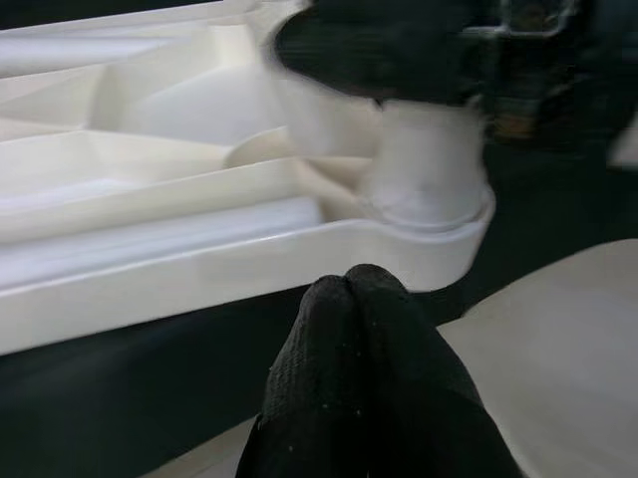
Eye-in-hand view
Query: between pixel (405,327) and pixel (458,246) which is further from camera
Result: Pixel (458,246)
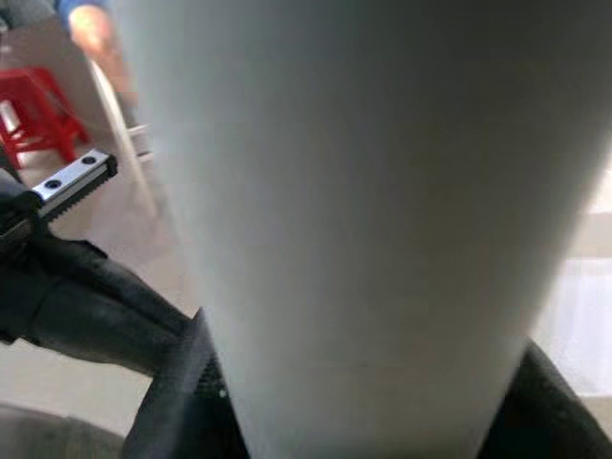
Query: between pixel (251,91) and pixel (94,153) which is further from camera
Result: Pixel (94,153)
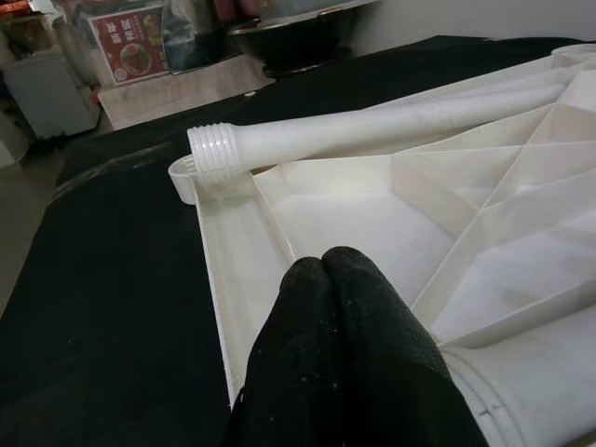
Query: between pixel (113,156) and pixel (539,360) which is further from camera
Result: Pixel (113,156)
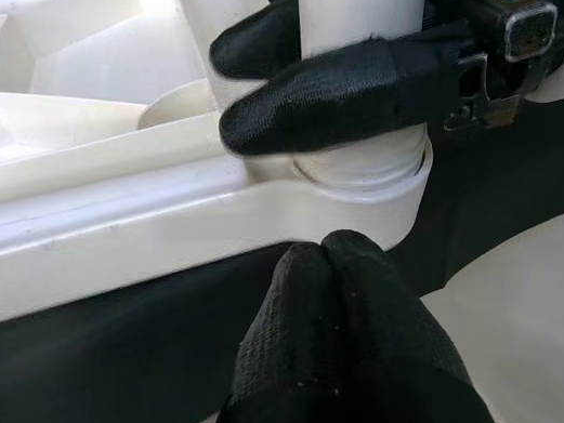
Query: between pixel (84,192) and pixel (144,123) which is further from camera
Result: Pixel (144,123)
